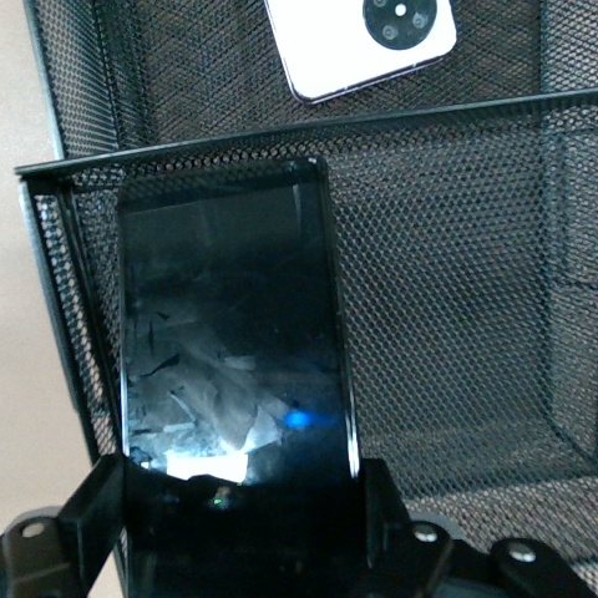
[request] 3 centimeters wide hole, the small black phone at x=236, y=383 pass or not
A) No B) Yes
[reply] A)
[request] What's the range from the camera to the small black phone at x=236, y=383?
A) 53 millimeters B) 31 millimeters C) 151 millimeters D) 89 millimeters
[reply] C)
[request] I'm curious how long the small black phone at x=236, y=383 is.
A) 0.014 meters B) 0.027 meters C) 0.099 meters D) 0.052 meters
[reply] C)
